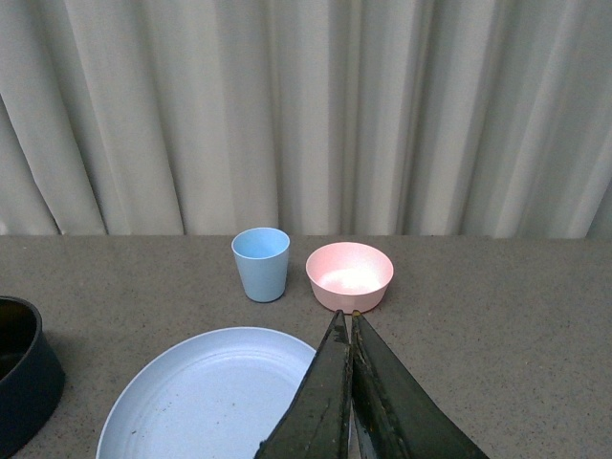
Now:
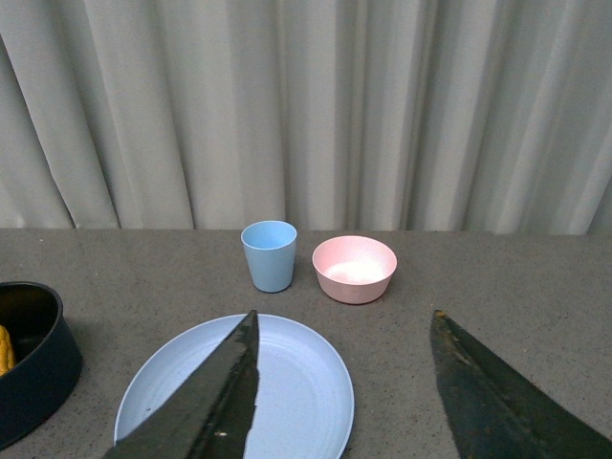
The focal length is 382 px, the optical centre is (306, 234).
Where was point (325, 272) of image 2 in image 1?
[319, 280]
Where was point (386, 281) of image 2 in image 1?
[383, 290]
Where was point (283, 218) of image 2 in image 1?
[276, 223]
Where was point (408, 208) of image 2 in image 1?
[404, 212]
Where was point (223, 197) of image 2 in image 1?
[214, 202]
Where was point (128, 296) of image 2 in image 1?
[115, 308]
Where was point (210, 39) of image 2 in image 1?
[198, 39]
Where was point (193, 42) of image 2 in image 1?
[180, 42]
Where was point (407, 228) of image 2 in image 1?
[404, 231]
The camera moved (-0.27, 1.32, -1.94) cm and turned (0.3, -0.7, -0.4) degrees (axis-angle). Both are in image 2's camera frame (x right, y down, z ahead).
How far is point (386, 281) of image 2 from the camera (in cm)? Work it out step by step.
In image 1: (383, 290)
Lens distortion: small
With the camera's turn undone = (383, 290) rotated by (-0.3, 0.7, 0.4) degrees = (388, 293)
Disparity in y = 293 − 281 = 12 px
Pixels from centre = 293 − 234 = 59 px
Depth = (focal length × move down − pixels from centre × move ahead) ÷ disparity = (382 × 1.32 − 59 × (-1.94)) ÷ 12 = (504.24 − (-114.46)) ÷ 12 = 618.7 ÷ 12 = 51.6 cm
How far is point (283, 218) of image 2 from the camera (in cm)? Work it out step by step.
In image 1: (276, 223)
Lens distortion: small
With the camera's turn undone = (276, 223) rotated by (-0.3, 0.7, 0.4) degrees = (281, 225)
Disparity in y = 225 − 218 = 7 px, too small to triangulate
Depth by eye ≈ 71.5 cm
